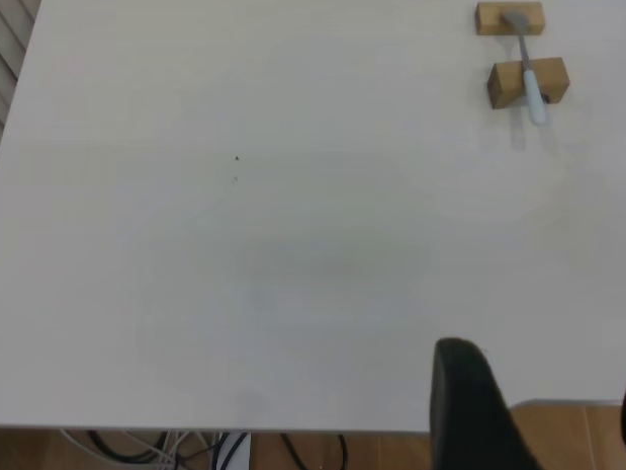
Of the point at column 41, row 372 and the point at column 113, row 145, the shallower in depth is the point at column 41, row 372.
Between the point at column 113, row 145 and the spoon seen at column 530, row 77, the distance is 14.8 inches.
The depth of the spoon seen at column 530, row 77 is 21.5 inches.
